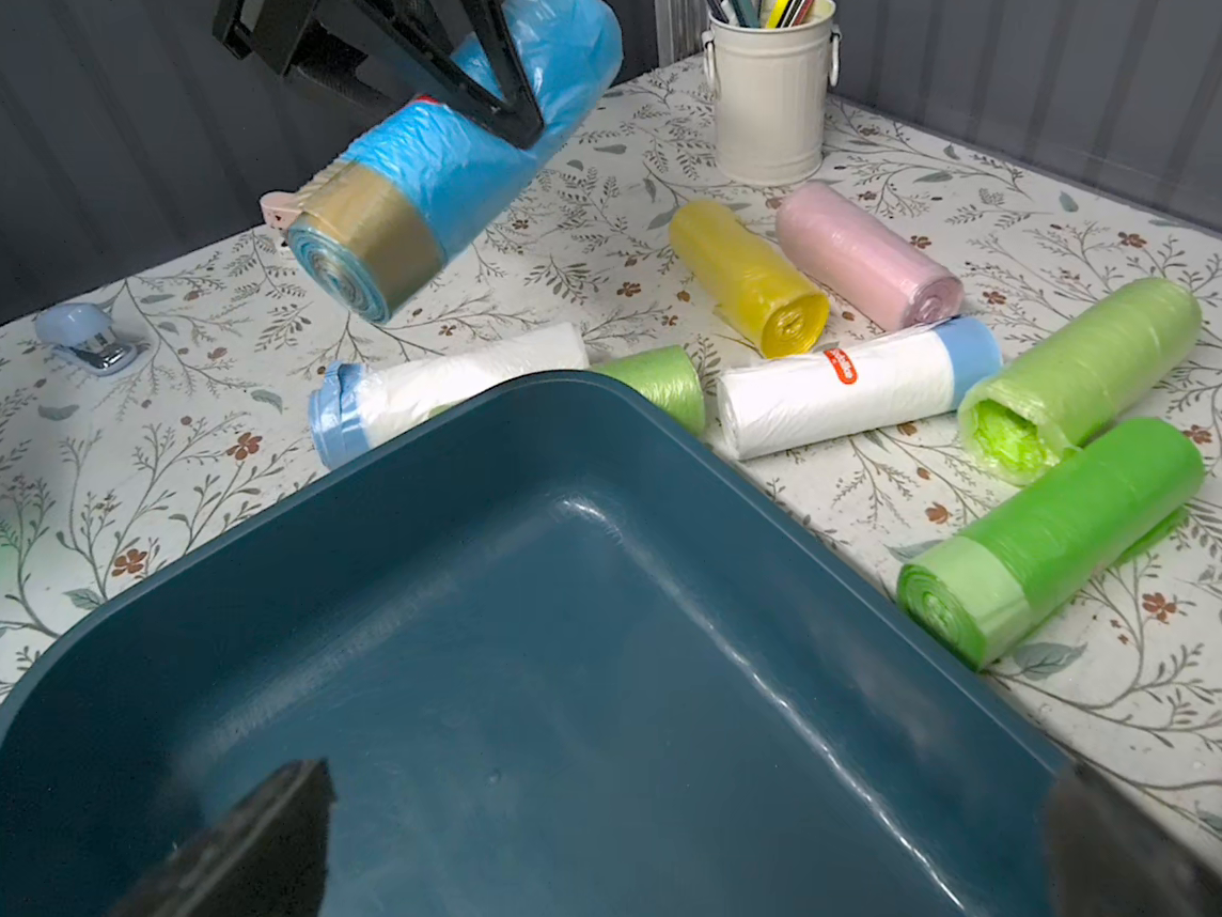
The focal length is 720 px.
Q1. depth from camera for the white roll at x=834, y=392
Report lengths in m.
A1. 0.366m

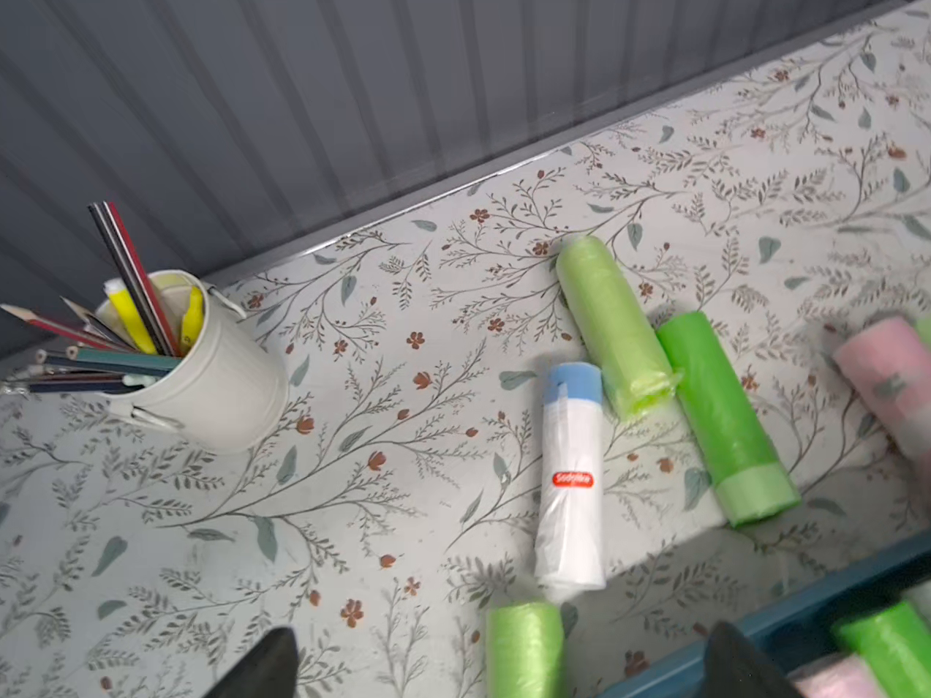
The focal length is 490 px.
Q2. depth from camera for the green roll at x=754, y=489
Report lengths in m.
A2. 0.321m

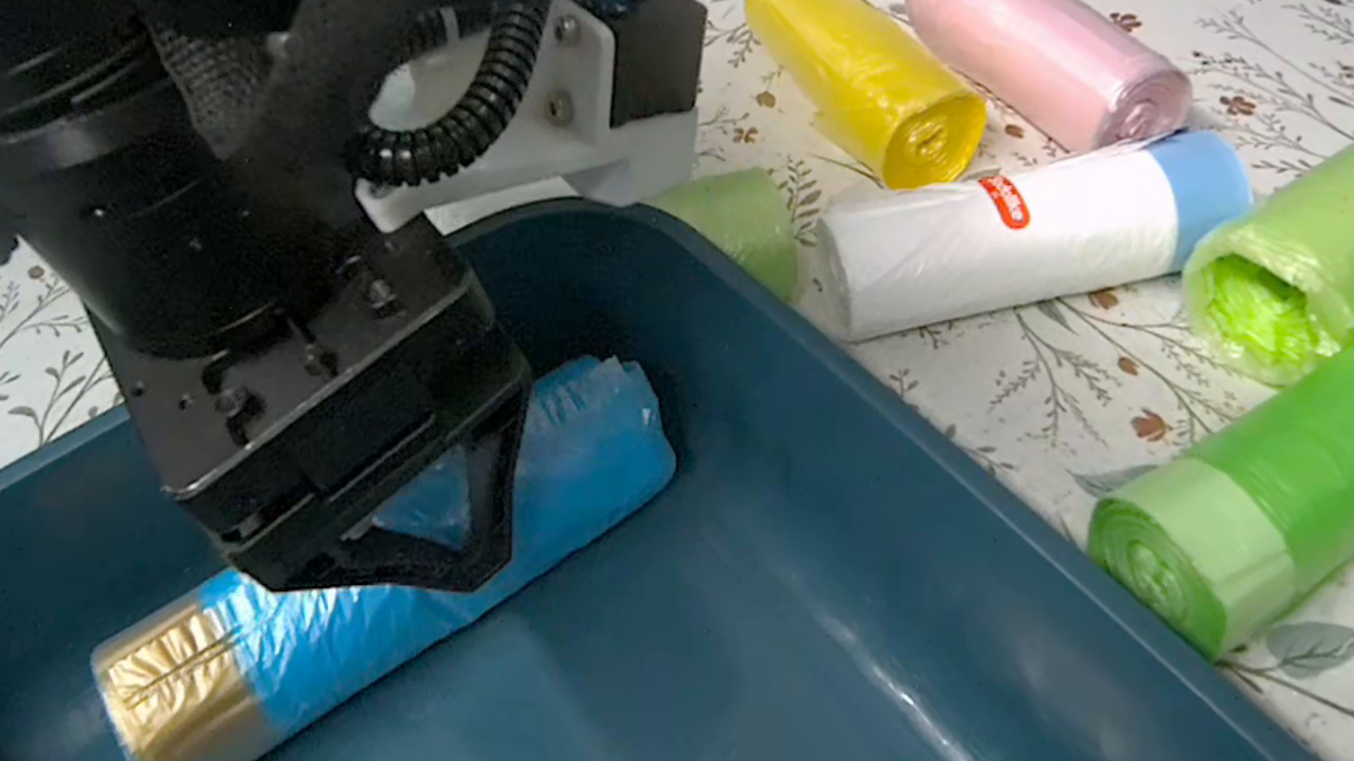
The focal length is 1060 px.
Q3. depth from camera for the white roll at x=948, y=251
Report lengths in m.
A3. 0.355m

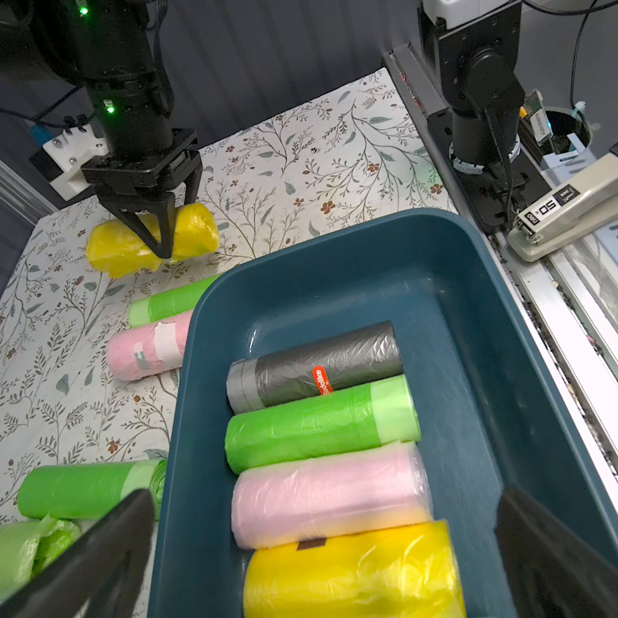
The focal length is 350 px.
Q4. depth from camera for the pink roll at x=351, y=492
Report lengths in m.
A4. 0.213m

